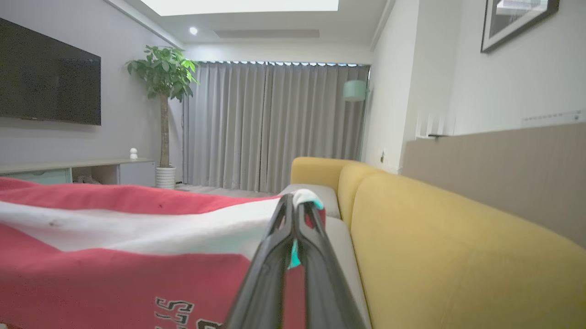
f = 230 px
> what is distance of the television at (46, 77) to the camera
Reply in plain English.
The television at (46, 77) is at a depth of 1.80 meters.
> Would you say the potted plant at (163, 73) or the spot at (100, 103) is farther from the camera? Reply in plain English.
Out of the potted plant at (163, 73) and the spot at (100, 103), the one further from the camera is the potted plant at (163, 73).
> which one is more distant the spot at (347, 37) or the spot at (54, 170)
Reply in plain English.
Of the pair the spot at (347, 37) and the spot at (54, 170), the one farther out is the spot at (347, 37).
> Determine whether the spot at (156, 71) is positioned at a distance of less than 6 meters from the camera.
yes
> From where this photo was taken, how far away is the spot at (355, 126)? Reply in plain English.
The depth of the spot at (355, 126) is 3.43 meters.
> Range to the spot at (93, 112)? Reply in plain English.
The spot at (93, 112) sits 2.26 meters from the camera.
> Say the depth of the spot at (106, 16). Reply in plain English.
In camera coordinates, the spot at (106, 16) has a depth of 2.32 meters.
